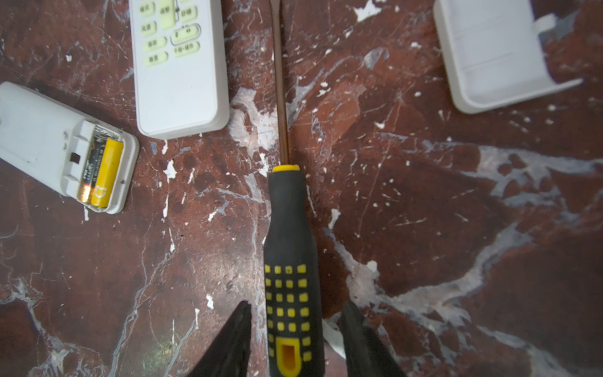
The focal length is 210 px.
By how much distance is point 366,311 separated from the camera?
0.108 m

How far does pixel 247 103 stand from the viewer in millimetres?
125

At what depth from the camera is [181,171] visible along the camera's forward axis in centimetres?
13.7

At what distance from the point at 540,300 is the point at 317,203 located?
102 mm

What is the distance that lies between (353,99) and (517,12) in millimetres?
70

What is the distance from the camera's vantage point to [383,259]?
0.106m

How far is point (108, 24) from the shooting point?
153 mm

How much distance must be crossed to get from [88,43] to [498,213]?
0.276 m

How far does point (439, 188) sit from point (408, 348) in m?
0.074

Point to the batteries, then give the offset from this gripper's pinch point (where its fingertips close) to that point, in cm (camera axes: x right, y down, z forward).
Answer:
(104,173), offset (-12.2, -6.1, 4.4)

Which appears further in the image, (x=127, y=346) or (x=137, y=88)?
(x=127, y=346)

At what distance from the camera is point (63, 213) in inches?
6.57

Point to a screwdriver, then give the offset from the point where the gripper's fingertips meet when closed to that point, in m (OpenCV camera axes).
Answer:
(290,261), offset (0.000, -0.022, -0.002)

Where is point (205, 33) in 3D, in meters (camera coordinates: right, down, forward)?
(-0.046, -0.077, 0.112)

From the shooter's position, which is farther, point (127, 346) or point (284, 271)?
point (127, 346)

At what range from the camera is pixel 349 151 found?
11.0cm

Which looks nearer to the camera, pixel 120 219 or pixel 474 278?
pixel 474 278

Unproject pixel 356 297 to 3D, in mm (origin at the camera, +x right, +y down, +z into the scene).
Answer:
(32, 52, 109)

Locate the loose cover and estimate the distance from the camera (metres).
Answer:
(495, 55), 0.088 metres

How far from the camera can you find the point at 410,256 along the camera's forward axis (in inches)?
4.05
